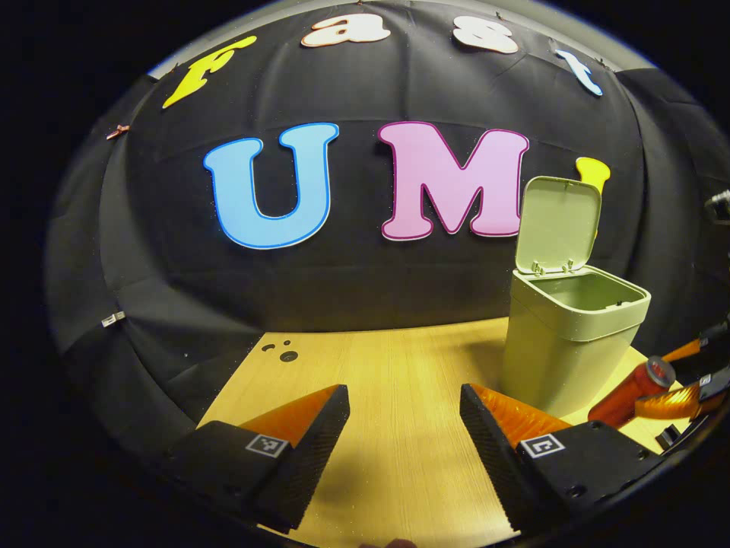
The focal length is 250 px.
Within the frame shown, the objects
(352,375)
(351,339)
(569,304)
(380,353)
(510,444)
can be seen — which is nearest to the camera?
(510,444)

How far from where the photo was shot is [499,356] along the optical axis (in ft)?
1.634

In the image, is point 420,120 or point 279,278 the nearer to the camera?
point 420,120

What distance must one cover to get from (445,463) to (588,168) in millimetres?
843

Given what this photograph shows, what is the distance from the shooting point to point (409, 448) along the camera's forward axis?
30.1 cm

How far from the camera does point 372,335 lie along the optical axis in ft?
2.266

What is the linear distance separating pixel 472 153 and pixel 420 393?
60.1 centimetres

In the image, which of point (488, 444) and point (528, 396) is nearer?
point (488, 444)

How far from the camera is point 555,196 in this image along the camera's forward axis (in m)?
0.300

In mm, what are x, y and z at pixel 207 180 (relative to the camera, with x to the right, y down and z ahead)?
(-406, -263, 477)

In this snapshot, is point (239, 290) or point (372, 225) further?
point (239, 290)

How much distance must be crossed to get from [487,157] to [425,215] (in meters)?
0.218

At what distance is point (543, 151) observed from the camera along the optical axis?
40.6 centimetres

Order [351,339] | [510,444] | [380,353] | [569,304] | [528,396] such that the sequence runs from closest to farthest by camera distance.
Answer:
[510,444] → [528,396] → [569,304] → [380,353] → [351,339]

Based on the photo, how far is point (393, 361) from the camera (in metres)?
0.559

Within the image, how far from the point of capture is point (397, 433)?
0.339 meters

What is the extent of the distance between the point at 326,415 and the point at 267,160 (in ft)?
1.821

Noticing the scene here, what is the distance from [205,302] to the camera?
633 millimetres

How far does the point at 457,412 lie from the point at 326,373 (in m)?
0.317

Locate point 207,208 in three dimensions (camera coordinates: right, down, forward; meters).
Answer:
(-0.410, -0.187, 0.507)

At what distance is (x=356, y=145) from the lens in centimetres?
45.4

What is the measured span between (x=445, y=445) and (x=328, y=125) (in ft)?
2.402

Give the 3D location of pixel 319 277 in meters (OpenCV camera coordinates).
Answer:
(-0.114, 0.009, 0.601)
